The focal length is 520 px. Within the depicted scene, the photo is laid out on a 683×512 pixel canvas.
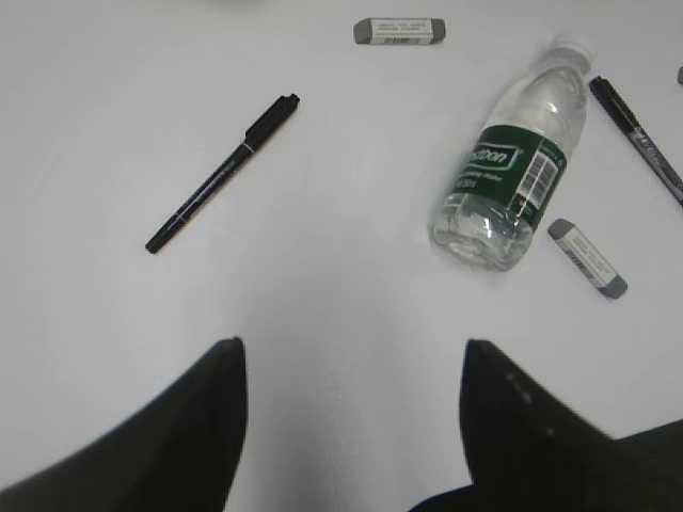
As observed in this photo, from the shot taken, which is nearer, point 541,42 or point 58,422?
point 58,422

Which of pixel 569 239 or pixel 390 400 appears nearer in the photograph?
pixel 390 400

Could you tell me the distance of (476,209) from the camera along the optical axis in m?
0.318

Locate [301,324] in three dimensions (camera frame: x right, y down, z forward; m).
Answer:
(-0.026, 0.057, 0.338)

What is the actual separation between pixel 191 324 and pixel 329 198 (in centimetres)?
12.0

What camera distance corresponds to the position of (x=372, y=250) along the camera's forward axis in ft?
1.161

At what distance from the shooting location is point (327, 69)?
1.210 ft

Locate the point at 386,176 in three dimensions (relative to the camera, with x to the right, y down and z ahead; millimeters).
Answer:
(31, -42, 364)

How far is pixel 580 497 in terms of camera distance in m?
0.064

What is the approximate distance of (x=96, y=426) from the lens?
1.018 feet

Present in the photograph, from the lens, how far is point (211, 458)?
0.311ft

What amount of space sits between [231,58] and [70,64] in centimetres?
10.1

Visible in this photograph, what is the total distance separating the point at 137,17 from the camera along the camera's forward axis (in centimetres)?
35.3

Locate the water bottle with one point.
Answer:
[512, 172]

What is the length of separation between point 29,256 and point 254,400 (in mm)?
162

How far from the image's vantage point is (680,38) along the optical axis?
16.60 inches

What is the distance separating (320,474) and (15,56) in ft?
1.070

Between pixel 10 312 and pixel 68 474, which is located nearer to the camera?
pixel 68 474

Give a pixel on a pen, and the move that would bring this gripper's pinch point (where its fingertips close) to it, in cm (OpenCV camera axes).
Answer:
[223, 172], offset (-7.9, -7.7, 21.8)
